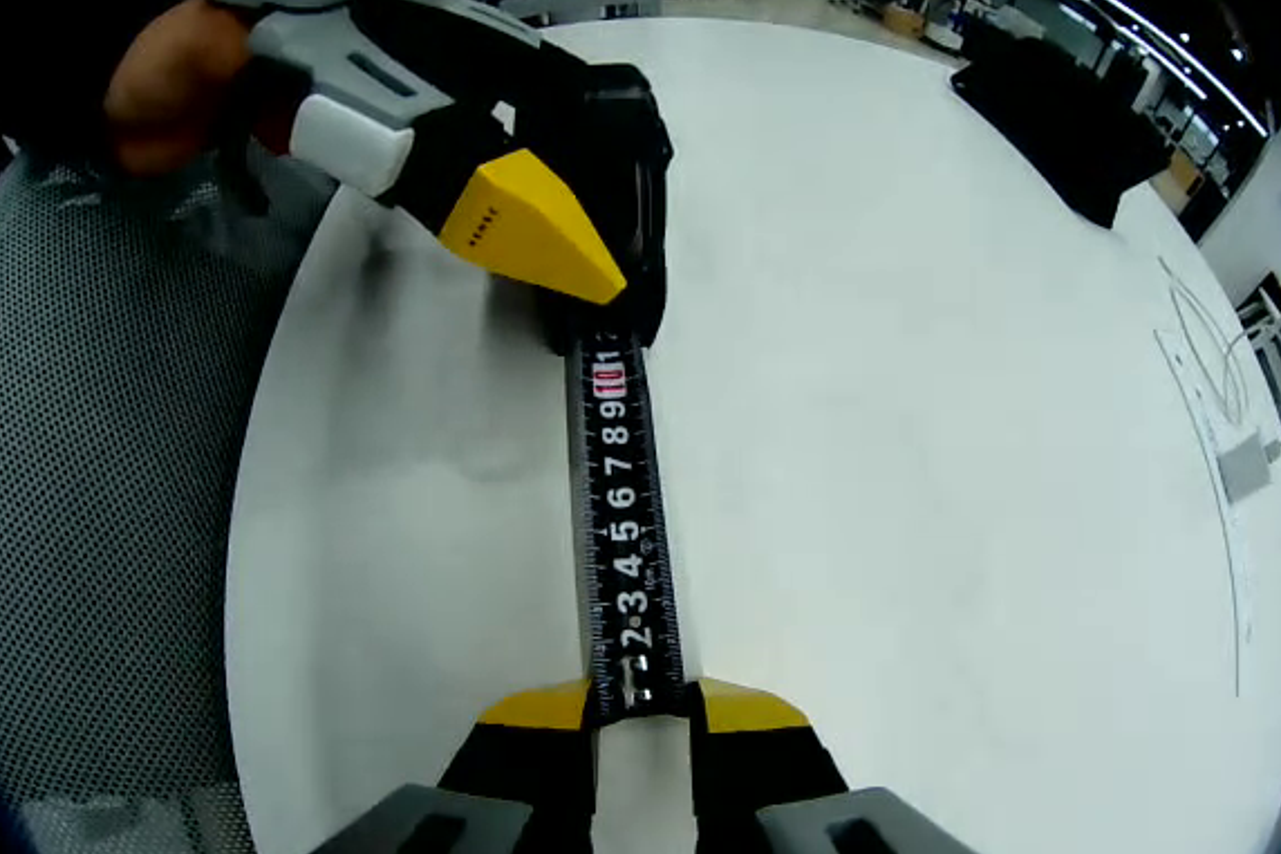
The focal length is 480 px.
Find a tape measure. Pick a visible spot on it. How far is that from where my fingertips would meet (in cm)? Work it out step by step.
Where the fingertips would meet: at (644, 676), depth ≈ 12.5 cm
Tape measure: at (619, 514), depth ≈ 13.2 cm
Ahead = object depth - fingertip depth = 13.2 - 12.5 = 0.7 cm
Right of the fingertips ≈ -0.7 cm
Down from the fingertips ≈ -4.6 cm
Straight-line distance = √(ahead² + right² + down²) = √(0.7² + (-0.7)² + (-4.6)²) = 4.7 cm
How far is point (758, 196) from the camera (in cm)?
20.5
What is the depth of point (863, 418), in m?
0.157
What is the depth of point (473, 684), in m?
0.127
